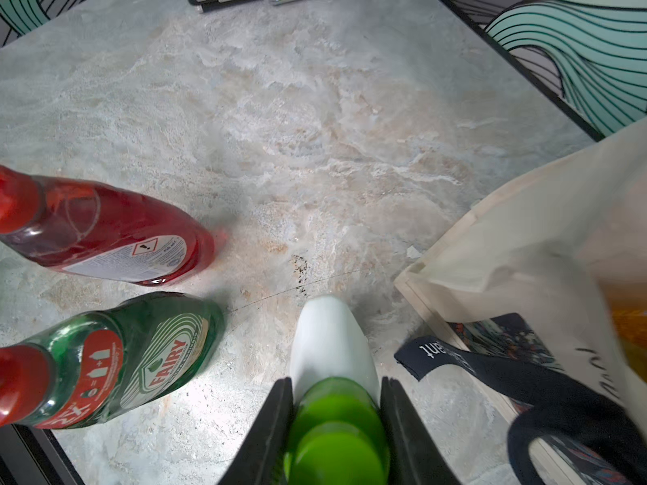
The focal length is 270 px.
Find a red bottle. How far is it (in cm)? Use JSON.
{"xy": [85, 228], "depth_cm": 16.1}
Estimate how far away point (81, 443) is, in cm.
27.3
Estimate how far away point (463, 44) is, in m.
0.416
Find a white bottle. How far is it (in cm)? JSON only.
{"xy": [331, 351], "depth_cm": 10.2}
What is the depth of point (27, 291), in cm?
30.2
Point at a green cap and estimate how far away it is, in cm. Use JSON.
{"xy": [336, 445], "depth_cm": 6.2}
